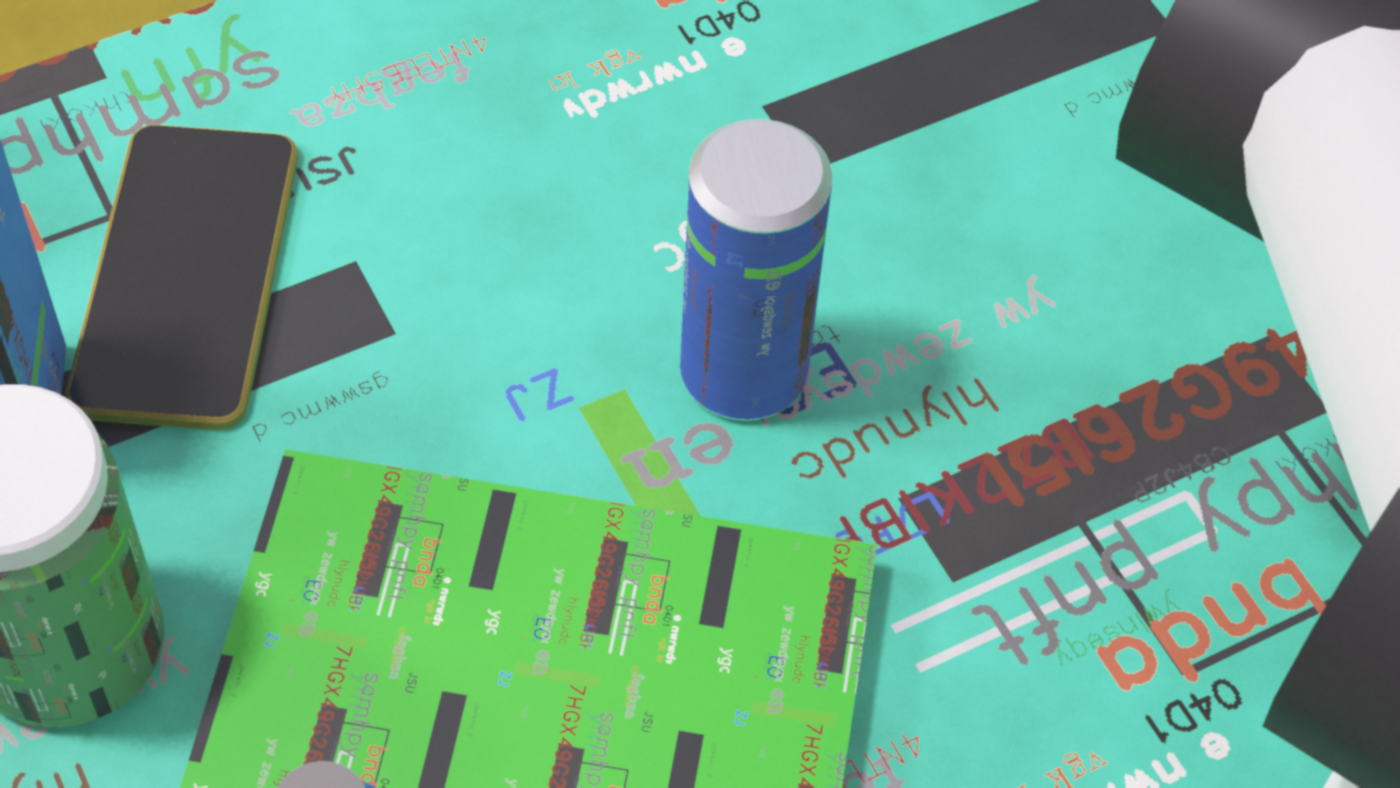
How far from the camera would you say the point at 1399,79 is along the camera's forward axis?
0.689 m

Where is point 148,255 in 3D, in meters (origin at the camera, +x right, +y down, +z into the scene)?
(-0.231, -0.058, 1.022)

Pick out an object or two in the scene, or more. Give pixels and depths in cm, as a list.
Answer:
- can [752, 266]: 90.4 cm

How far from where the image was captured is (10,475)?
2.684 ft

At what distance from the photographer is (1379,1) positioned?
731mm

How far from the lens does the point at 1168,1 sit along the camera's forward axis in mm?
1132

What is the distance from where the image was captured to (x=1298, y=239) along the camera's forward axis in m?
0.667

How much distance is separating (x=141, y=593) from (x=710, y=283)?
0.239m

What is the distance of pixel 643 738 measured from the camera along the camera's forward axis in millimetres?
897

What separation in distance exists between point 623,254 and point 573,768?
248 millimetres

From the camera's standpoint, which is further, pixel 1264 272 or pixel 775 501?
pixel 1264 272

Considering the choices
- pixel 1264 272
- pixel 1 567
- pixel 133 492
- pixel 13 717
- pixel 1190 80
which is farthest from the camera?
pixel 1264 272

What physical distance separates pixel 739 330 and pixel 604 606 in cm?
11.8

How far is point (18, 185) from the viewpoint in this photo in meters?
1.050

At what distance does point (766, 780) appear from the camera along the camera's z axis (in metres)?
0.889

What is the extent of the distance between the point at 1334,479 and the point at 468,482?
0.349 meters

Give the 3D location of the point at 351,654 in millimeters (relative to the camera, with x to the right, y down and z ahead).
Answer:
(-130, 97, 912)

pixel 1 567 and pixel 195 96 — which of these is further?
pixel 195 96
